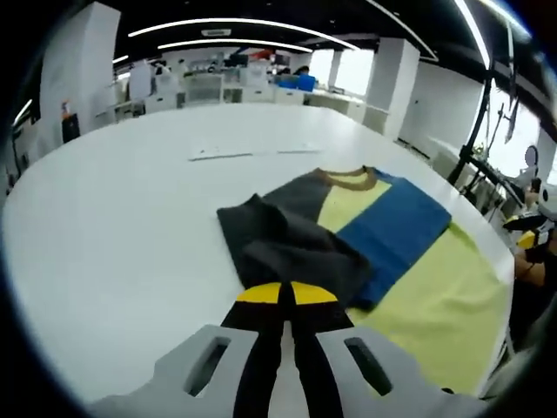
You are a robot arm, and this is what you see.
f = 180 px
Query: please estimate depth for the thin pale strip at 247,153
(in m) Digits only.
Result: 0.345
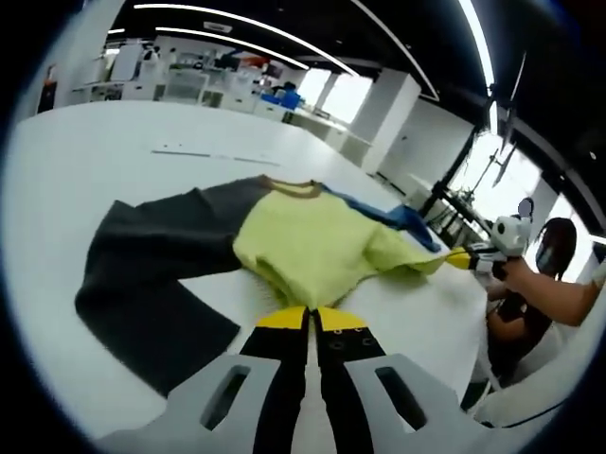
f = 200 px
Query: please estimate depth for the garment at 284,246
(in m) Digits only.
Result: 0.228
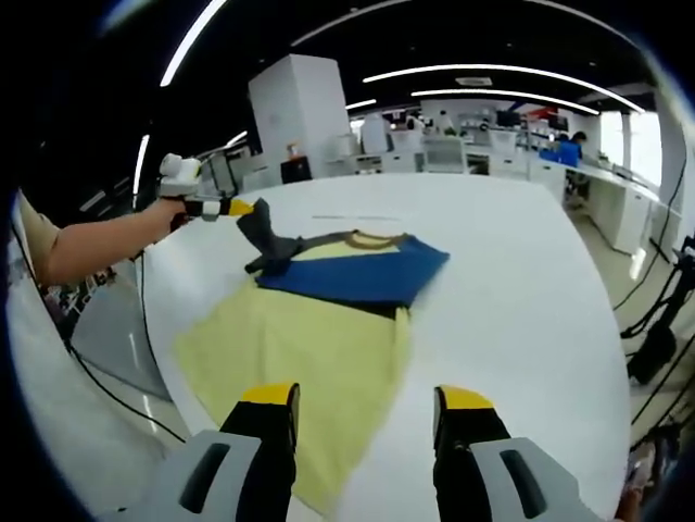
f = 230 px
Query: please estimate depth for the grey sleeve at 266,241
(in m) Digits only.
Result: 0.398
